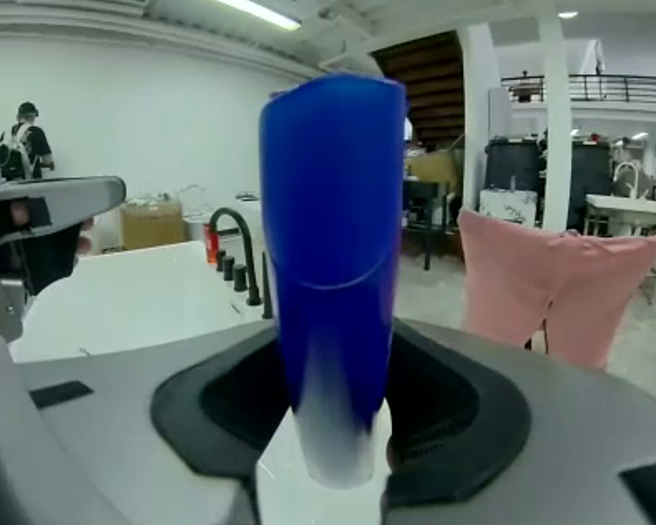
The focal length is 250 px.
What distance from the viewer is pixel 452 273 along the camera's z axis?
2309 mm

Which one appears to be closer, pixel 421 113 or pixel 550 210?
pixel 550 210

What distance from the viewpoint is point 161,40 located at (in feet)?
6.512

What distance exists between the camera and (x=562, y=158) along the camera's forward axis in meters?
1.556

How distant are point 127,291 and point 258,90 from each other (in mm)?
3475

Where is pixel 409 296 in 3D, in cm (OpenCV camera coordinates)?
(64.0, 28.6, 198.9)

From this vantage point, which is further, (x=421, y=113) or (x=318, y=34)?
(x=421, y=113)

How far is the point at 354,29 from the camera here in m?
2.131

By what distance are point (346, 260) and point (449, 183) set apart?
113.78 inches

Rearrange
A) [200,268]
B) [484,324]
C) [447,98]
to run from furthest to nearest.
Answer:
[447,98], [200,268], [484,324]

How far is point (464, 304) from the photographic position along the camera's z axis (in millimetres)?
1806

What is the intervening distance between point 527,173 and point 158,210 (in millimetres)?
3701

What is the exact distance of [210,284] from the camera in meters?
1.059

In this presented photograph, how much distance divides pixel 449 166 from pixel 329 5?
84.76 inches

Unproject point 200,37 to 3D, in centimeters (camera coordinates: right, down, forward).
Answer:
(-159.1, -250.4, 199.6)

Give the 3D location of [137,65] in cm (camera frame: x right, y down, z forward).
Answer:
(-239.4, -216.5, 199.4)

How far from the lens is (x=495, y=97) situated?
260.4 centimetres

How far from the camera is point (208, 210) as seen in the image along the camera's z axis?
10.319ft

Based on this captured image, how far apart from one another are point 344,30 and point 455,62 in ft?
5.406

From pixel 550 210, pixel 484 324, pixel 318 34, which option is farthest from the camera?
pixel 318 34

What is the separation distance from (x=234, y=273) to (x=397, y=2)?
10.434 ft

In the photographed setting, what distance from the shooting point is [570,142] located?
4.777 feet

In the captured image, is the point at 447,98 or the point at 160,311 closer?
the point at 160,311
